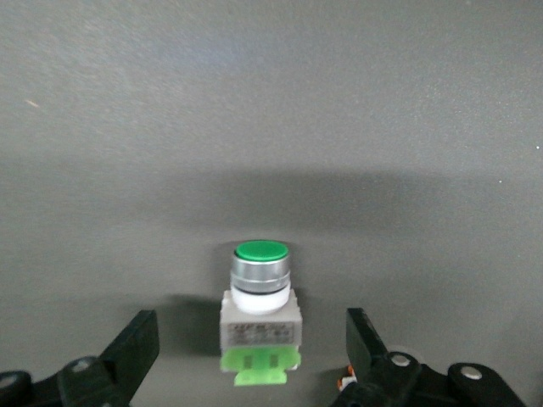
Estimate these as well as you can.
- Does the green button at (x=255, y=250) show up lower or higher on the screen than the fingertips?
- In the image, the green button at (x=255, y=250) appears higher than the fingertips.
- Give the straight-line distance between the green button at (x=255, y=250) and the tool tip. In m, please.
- 0.043 m away.
